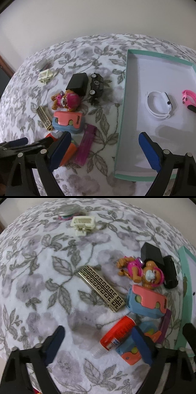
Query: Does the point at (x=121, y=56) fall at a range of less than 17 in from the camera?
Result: yes
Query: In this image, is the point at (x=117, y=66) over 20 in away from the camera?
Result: no
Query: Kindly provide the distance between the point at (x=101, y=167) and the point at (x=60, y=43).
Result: 24.0 in
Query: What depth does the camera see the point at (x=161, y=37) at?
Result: 11.6 in
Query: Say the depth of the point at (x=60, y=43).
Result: 18.2 in
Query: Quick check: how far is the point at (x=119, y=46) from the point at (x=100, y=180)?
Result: 14.8 in
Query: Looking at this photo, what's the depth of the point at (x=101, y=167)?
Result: 5.1 in
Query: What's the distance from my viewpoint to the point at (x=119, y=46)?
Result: 11.3 in
